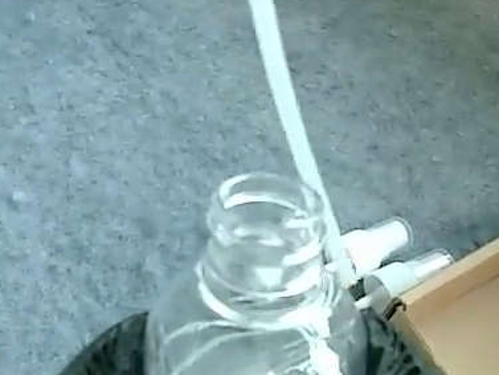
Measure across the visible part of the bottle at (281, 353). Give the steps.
Physical size ≈ 4.3 cm
Endpoints: (146, 353), (365, 353)
Size in the image = 365 - 146 = 219 px
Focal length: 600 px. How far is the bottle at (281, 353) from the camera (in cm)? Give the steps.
Depth = focal length * physical size / size in the image = 600 * 4.3 / 219 = 11.8 cm
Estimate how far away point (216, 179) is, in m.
0.308
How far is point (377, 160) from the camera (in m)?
0.337
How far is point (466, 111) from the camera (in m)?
0.376
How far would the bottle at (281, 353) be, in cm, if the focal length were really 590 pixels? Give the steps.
Depth = focal length * physical size / size in the image = 590 * 4.3 / 219 = 11.6 cm
